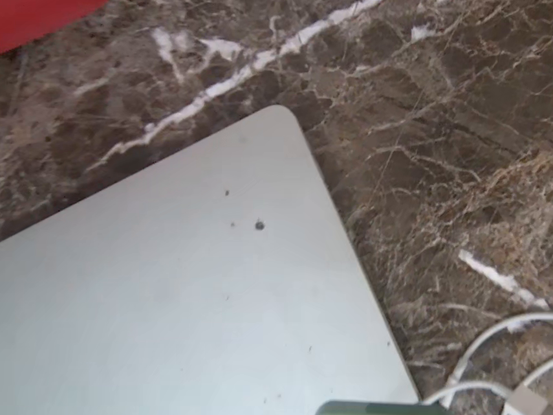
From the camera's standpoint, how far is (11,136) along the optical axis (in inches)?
9.96

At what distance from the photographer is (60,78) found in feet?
0.812

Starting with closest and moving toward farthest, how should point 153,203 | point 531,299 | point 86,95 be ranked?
point 531,299 → point 153,203 → point 86,95

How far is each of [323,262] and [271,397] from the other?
0.203 ft

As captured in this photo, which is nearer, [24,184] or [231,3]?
[231,3]

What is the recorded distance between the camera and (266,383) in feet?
0.668

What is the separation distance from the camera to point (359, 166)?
0.208m

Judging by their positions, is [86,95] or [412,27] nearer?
[412,27]

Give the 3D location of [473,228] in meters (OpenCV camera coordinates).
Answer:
(0.094, 0.009, 0.193)

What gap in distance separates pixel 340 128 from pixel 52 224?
0.138 meters

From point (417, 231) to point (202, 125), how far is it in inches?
4.57

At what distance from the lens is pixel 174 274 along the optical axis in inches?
8.48

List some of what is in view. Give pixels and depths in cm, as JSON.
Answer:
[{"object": "silver laptop", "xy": [69, 329], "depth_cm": 22.7}]

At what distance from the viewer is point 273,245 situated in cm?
20.4

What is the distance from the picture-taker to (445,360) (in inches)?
7.68

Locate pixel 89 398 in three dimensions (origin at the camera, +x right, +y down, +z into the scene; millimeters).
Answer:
(-80, 81, 224)

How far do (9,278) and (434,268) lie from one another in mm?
196

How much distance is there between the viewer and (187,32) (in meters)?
0.232
